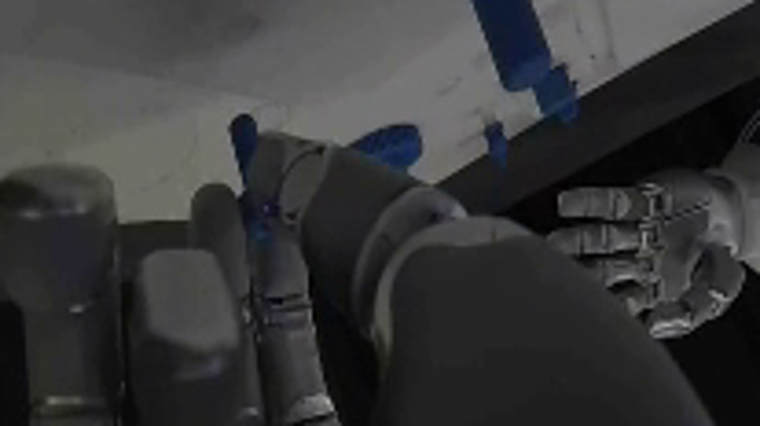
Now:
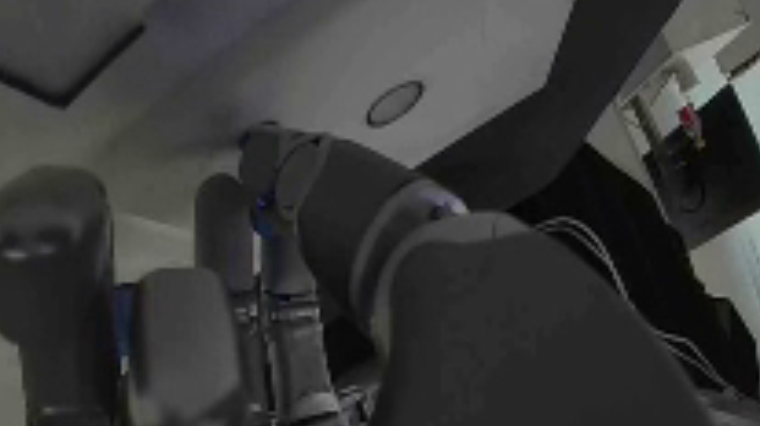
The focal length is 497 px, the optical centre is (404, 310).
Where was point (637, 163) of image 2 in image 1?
out of view
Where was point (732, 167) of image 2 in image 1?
out of view
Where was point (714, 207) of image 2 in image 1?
out of view
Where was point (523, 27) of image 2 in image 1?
out of view
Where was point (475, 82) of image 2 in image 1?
out of view
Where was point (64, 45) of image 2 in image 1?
out of view
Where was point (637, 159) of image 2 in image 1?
out of view
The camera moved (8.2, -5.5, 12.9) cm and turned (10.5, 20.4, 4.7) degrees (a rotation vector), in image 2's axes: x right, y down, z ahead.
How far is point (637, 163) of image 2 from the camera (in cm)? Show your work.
Match in image 1: out of view, so can't triangulate
Depth ~ 162.1 cm
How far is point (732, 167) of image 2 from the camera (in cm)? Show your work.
Match in image 1: out of view, so can't triangulate
Depth ~ 145.2 cm
